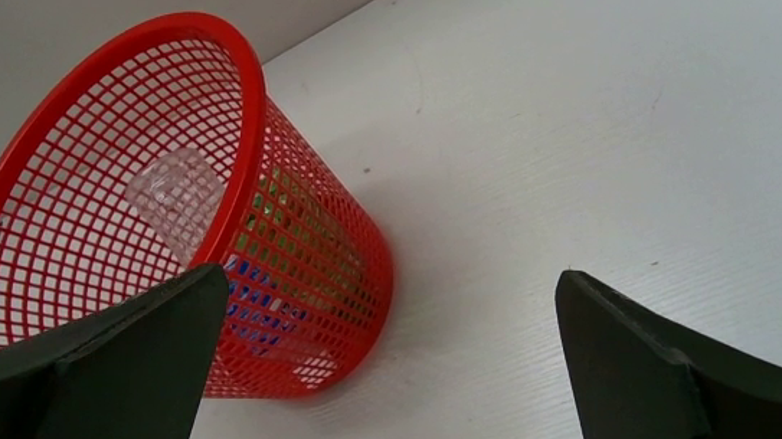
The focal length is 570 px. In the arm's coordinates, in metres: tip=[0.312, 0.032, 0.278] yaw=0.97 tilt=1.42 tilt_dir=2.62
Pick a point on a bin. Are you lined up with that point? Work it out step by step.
Bin: pixel (62, 239)
Where the gripper would land if lowered straight down: (603, 429)
Gap right in the image ≈ -0.351 m
Gap up in the image ≈ 0.139 m
Image right, in the arm's axes = (cos(yaw), sin(yaw)) = (cos(0.97), sin(0.97)) = (0.565, 0.825)
Image up, in the arm's axes = (-sin(yaw), cos(yaw)) = (-0.825, 0.565)
Move = gap right * image right + gap up * image up = -0.351 * (0.565, 0.825) + 0.139 * (-0.825, 0.565) = (-0.313, -0.211) m
Goal = tip + move = (0.312, 0.032) + (-0.313, -0.211) = (-0.001, -0.179) m
Length of the move = sqrt((-0.313)^2 + (-0.211)^2) = 0.377 m
Lined up (within 0.02 m)? 0.377 >= 0.02, so no
